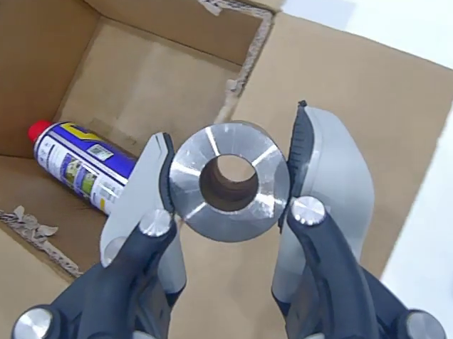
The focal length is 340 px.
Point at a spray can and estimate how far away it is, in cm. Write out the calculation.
Position in the image: (71, 153)
Opposite edges: (61, 182), (94, 134)
Size in the image = √((94 − 61)² + (182 − 134)²) = 58 px
Physical size ≈ 6.3 cm
Distance = focal length × physical size / size in the image = 340 × 6.3 / 58 = 36.9 cm
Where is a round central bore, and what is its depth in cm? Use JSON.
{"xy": [220, 190], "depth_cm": 10.5}
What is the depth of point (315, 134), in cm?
10.3
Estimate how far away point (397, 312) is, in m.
0.07
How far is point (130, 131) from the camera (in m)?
0.43
